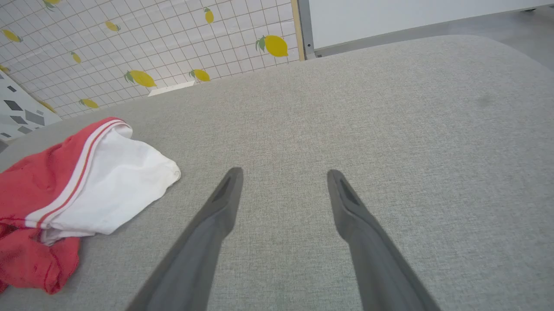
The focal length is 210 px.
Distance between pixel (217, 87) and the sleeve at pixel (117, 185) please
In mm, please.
214 mm.
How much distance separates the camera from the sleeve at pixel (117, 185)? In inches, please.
8.8 in.
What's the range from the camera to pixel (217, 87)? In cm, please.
36.2 cm.
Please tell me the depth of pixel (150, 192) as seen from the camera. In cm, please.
22.8 cm.
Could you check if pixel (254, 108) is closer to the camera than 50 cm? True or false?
True.
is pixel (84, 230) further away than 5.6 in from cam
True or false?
True.
